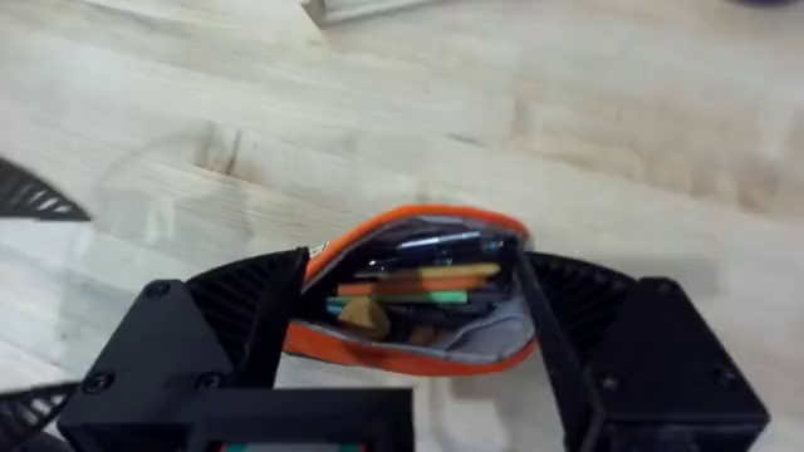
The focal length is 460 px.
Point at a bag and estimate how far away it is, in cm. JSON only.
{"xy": [461, 242], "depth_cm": 35.6}
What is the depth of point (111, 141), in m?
0.475
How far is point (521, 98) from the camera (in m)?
0.397
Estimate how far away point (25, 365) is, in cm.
45.6
